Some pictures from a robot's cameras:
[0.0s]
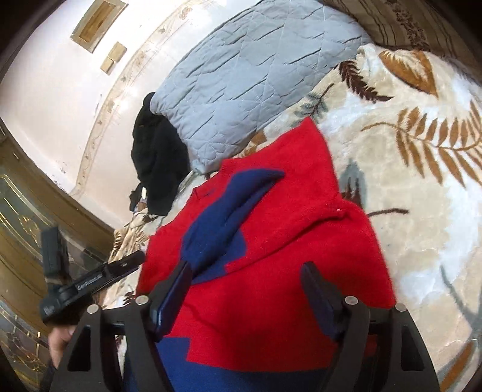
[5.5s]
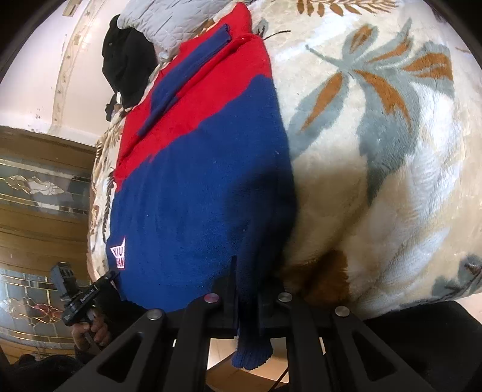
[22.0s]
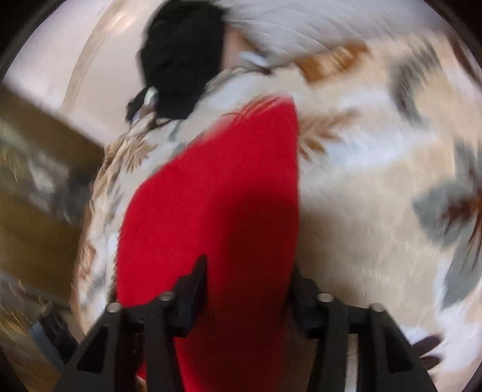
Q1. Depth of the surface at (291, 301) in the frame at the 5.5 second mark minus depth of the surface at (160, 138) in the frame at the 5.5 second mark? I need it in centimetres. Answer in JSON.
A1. {"answer_cm": -15.8}

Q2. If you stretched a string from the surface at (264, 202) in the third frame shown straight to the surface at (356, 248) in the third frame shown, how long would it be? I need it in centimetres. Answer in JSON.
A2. {"answer_cm": 6.9}

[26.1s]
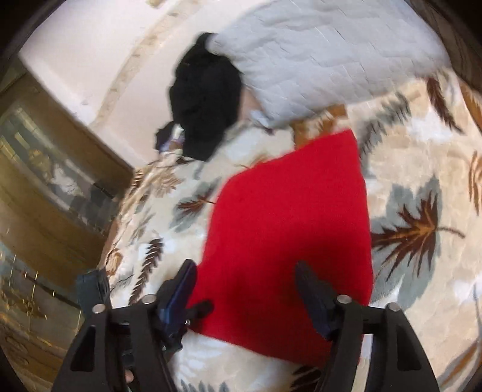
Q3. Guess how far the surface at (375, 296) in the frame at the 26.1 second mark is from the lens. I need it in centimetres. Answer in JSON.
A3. {"answer_cm": 12.6}

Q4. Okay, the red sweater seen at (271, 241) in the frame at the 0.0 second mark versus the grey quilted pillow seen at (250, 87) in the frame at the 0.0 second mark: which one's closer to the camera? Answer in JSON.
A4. {"answer": "red sweater"}

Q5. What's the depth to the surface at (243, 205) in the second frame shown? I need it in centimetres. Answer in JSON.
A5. {"answer_cm": 11.5}

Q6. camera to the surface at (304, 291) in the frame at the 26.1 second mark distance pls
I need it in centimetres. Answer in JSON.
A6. {"answer_cm": 9.4}

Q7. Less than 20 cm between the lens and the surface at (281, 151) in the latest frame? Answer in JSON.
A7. {"answer": false}

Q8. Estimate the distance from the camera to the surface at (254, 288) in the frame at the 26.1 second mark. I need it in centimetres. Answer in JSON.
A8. {"answer_cm": 17.6}

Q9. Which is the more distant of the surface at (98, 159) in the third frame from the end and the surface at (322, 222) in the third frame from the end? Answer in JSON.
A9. {"answer": "surface at (98, 159) in the third frame from the end"}

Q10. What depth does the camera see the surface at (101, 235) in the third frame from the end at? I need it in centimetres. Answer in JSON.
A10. {"answer_cm": 42.4}

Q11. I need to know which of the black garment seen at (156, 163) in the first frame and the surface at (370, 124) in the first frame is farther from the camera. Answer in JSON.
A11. {"answer": "black garment seen at (156, 163) in the first frame"}

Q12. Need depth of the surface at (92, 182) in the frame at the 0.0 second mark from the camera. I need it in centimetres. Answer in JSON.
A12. {"answer_cm": 97.4}

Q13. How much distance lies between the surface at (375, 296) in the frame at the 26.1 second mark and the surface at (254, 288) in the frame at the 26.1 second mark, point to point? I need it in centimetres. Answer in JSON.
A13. {"answer_cm": 12.1}

